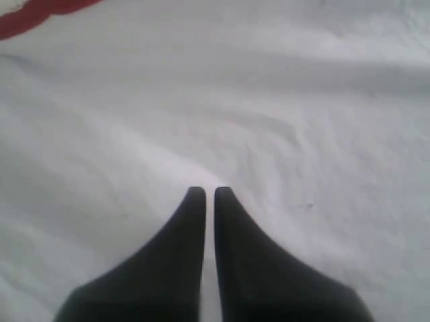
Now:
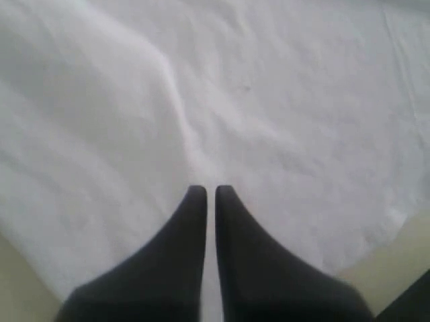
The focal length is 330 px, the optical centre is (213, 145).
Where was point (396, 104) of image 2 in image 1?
out of view
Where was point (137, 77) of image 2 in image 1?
hidden
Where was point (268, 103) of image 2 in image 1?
[332, 218]
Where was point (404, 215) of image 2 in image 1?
out of view
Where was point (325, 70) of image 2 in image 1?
[390, 175]
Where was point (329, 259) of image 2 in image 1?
out of view
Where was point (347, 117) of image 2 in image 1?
[415, 220]
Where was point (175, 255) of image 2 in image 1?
on the gripper
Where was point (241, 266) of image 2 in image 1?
on the gripper
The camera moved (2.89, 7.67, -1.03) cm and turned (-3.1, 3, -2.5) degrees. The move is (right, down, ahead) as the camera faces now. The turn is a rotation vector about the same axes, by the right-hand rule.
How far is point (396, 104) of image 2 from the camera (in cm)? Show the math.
Match in image 1: out of view, so can't triangulate
Estimated depth ≈ 30.4 cm
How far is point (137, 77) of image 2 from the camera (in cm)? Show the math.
Match in image 1: hidden, so can't triangulate
Estimated depth ≈ 22.6 cm
